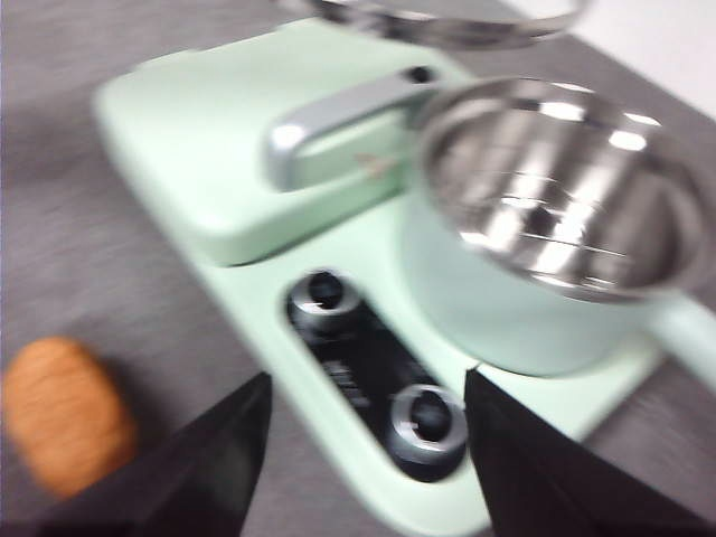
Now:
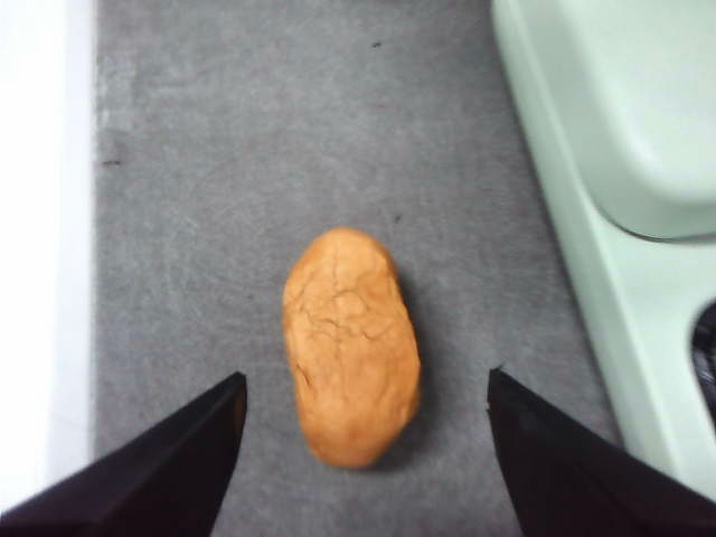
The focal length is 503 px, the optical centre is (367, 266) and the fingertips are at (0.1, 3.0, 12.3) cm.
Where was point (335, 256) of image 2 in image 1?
[31, 359]
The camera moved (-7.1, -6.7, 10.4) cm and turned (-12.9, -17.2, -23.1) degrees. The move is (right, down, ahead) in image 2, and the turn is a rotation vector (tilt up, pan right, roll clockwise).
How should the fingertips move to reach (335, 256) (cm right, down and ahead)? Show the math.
Same point in image 1: (31, 359)
Lens distortion: small
Without the rotation = (31, 359) rotated by (12.9, 17.2, 23.1) degrees = (226, 148)
Shift in x = 226 - 335 = -109 px
Pixels from centre = 226 - 367 = -141 px
Depth = (focal length * move right - pixels from centre * move ahead) / shift = (503 * (-7.1) - (-141) * 10.4) / (-109) = (-3571.3 - (-1466.4)) / (-109) = -2104.9 / (-109) = 19.3 cm
Right of the camera = (x - centre x) * depth / focal length = (335 - 367) * 19.3 / 503 = -1.2 cm
Down from the camera = (y - centre y) * depth / focal length = (256 - 266) * 19.3 / 503 = -0.4 cm
From the fingertips = (right, down, depth) - fingertips = (-1.2, -0.4, 19.3) - (0.1, 3.0, 12.3) = (-1.3, -3.4, 7.0) cm
Would the fingertips close on that exact spot? no
